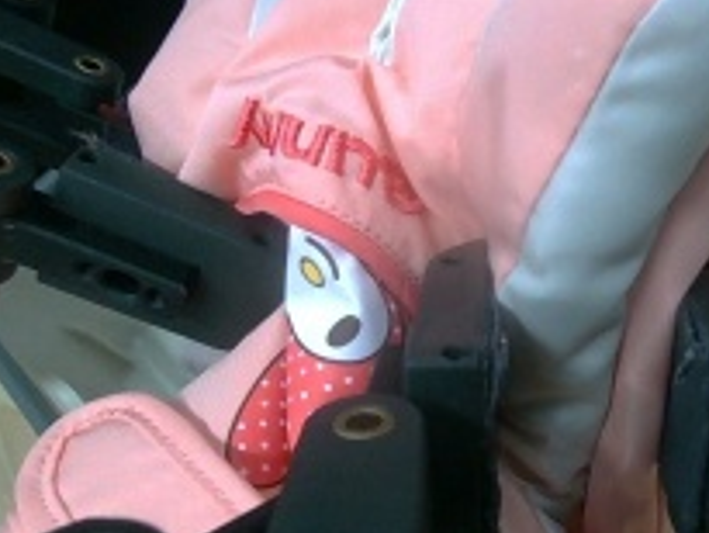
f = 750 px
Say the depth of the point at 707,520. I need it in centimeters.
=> 7.2 cm or so.
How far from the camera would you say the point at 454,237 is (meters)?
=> That's 0.094 m.
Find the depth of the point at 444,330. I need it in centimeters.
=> About 7.6 cm.
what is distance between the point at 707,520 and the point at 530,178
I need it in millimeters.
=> It comes to 40 mm.
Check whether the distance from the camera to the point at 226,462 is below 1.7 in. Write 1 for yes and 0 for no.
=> 0
